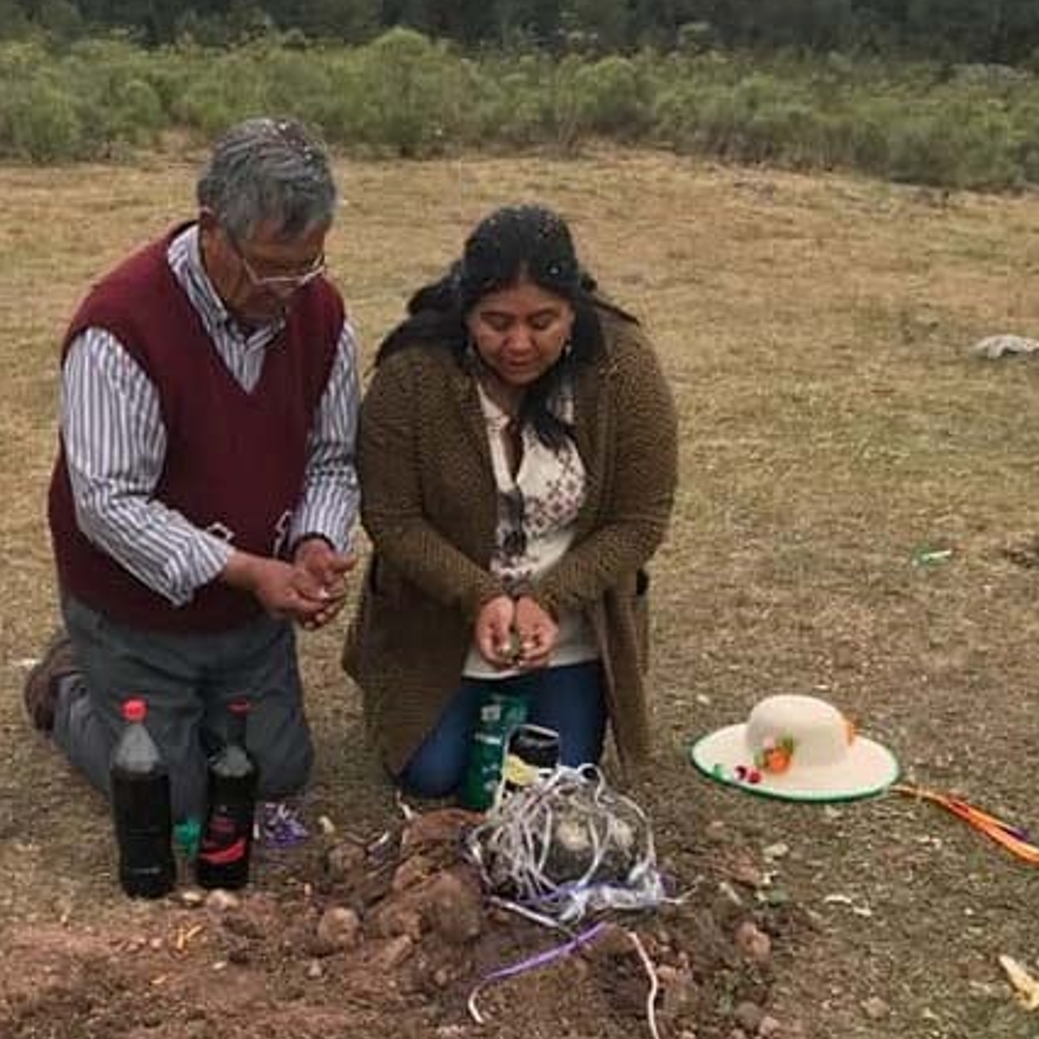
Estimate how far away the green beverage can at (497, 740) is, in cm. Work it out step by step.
Edges: (513, 690), (467, 809)
Physical size: about 26.0 cm
Size in pixels = sqrt((513 - 467)^2 + (809 - 690)^2) = 128 px
Focal length: about 1760 px
Distance = focal length * physical size / size in pixels = 1760 * 26.0 / 128 = 357.5 cm
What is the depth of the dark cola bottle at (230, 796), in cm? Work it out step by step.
Edges: (244, 702), (219, 891)
Physical size: about 34.9 cm
Size in pixels = sqrt((244 - 219)^2 + (891 - 702)^2) = 191 px
Distance = focal length * physical size / size in pixels = 1760 * 34.9 / 191 = 321.6 cm
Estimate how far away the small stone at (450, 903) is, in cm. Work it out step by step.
Edges: (453, 872), (453, 943)
Physical size: about 11.8 cm
Size in pixels = 943 - 872 = 71 px
Distance = focal length * physical size / size in pixels = 1760 * 11.8 / 71 = 292.5 cm
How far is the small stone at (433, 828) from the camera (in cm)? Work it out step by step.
Edges: (401, 829), (473, 829)
Physical size: about 13.0 cm
Size in pixels = 473 - 401 = 72 px
Distance = focal length * physical size / size in pixels = 1760 * 13.0 / 72 = 317.8 cm
